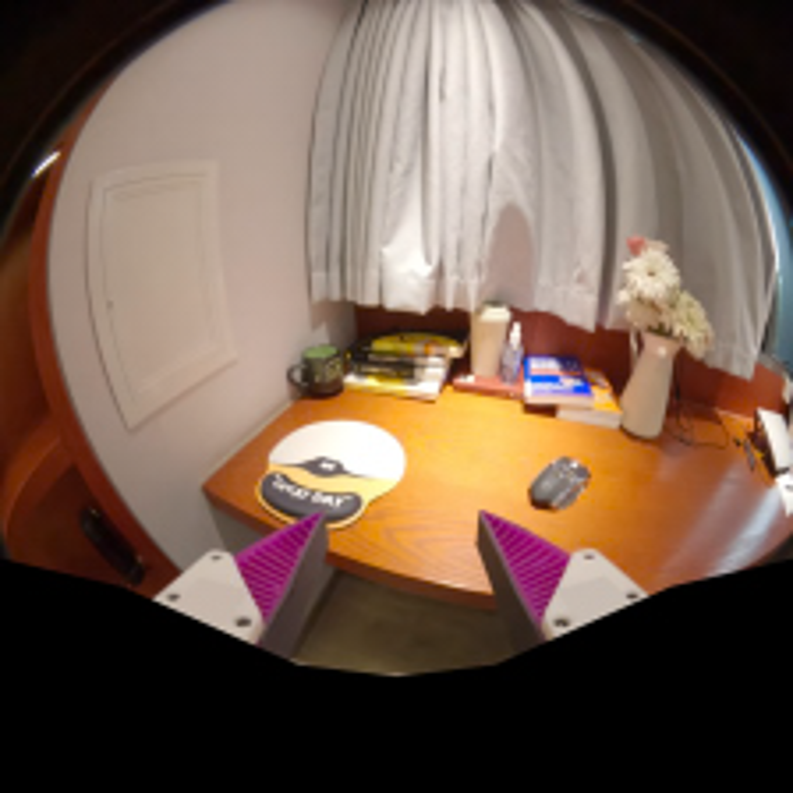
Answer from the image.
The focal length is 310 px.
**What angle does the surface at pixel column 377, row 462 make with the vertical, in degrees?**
89°

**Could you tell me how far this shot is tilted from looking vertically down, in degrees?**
61°

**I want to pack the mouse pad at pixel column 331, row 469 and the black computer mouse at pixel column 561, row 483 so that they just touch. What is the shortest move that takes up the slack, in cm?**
19 cm

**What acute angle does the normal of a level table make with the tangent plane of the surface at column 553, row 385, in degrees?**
83°

